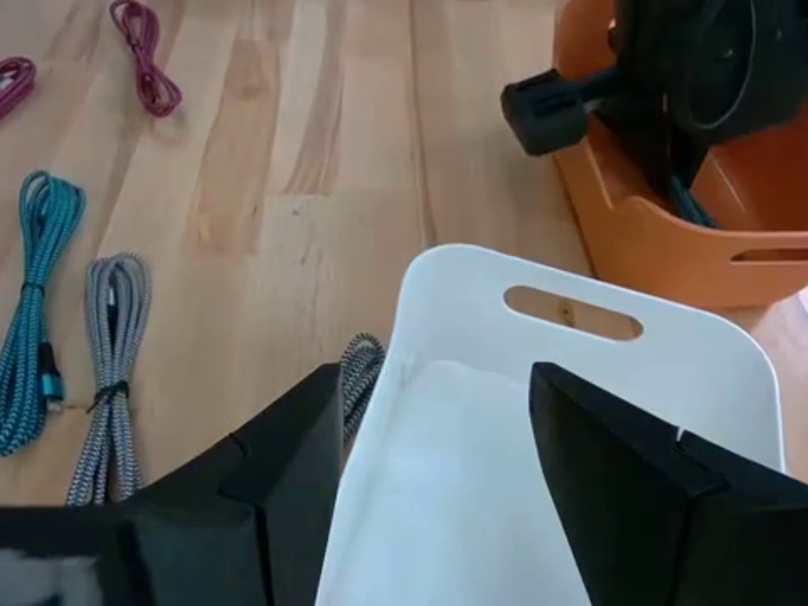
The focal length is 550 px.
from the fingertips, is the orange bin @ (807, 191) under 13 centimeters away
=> Nope.
